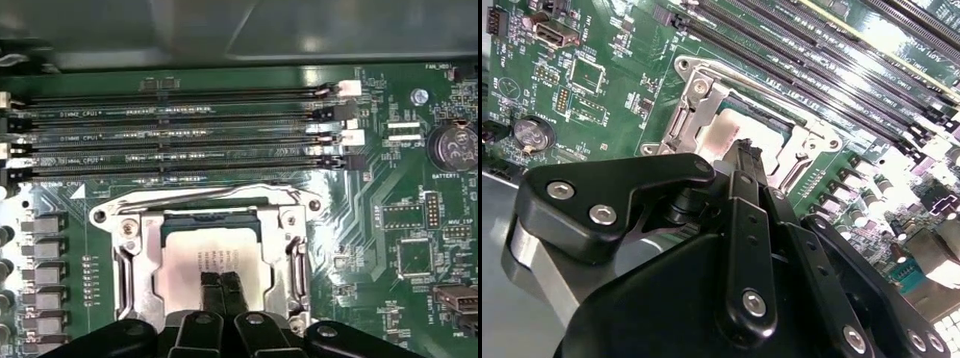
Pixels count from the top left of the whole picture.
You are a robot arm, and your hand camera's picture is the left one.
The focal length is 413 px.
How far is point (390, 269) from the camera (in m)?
0.18
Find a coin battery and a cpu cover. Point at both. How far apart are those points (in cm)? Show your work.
Coin battery: pixel (458, 146), depth ~ 18.1 cm
Cpu cover: pixel (140, 269), depth ~ 17.2 cm
Gap in the image plane ~ 14.9 cm
Depth gap = 18.1 - 17.2 = 0.9 cm
Distance = sqrt(gap in the image plane**2 + depth gap**2) = sqrt(14.9**2 + 0.9**2) = 14.9 cm
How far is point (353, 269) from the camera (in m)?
0.18
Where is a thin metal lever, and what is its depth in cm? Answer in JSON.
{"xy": [179, 198], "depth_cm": 17.6}
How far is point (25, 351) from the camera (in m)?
0.17
